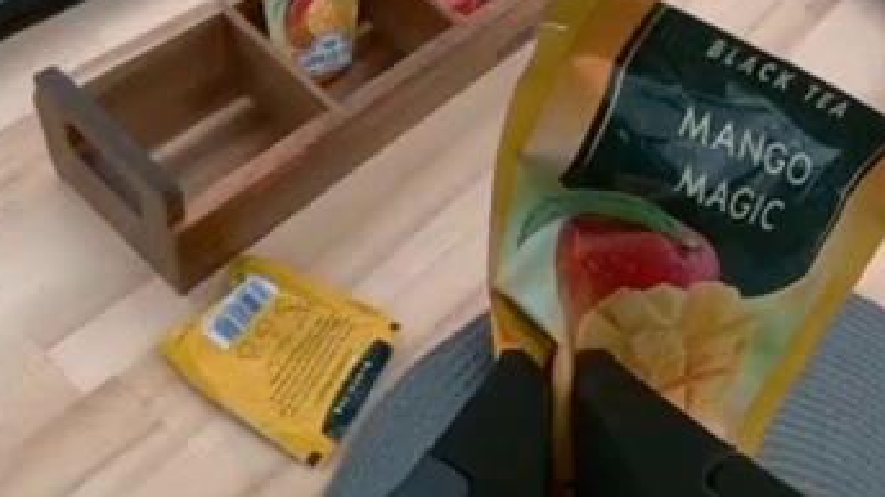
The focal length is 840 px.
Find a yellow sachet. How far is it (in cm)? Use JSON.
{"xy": [284, 348], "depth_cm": 31.7}
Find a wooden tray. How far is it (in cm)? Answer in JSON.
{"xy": [204, 140], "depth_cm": 35.3}
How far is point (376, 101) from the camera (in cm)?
34.1
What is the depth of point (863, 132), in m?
0.113
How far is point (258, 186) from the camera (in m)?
0.307
